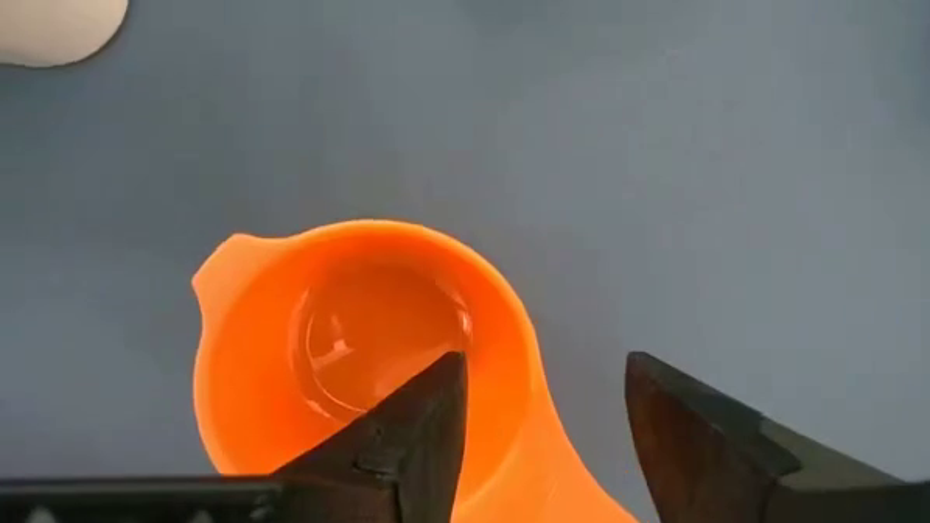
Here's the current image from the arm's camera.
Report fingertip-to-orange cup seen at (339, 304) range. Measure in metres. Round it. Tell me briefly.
My estimate: 0.07 m.
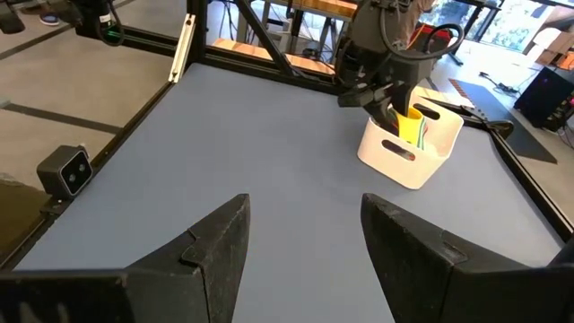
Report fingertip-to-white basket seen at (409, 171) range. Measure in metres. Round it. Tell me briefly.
My estimate: 0.41 m.
